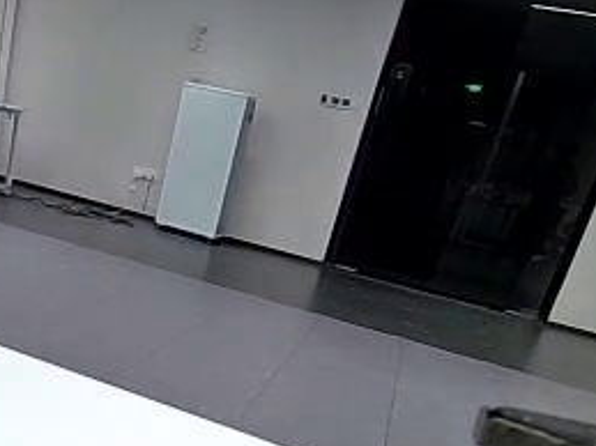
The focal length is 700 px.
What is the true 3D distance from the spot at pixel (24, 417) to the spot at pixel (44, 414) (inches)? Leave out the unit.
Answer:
0.6
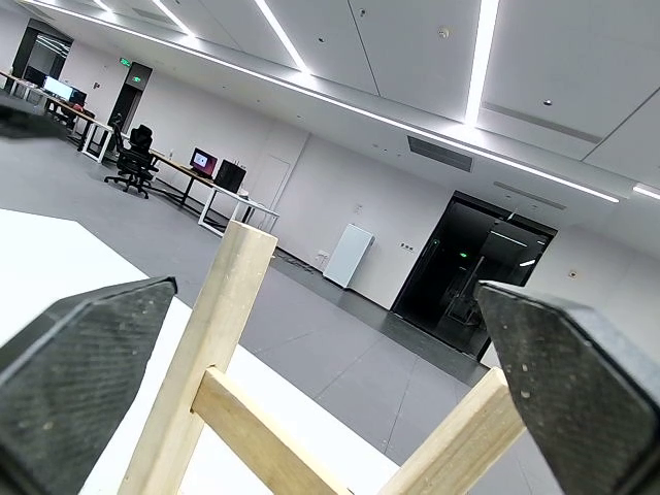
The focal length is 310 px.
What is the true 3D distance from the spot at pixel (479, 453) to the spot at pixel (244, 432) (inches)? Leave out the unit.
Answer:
4.8
